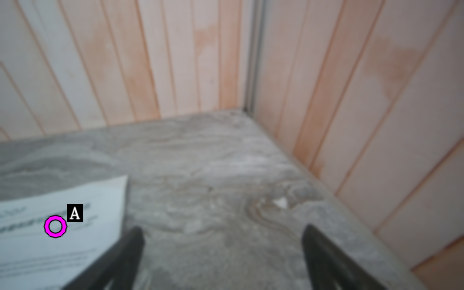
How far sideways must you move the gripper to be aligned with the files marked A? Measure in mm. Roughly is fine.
left by 215 mm
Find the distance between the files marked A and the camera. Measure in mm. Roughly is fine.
213 mm
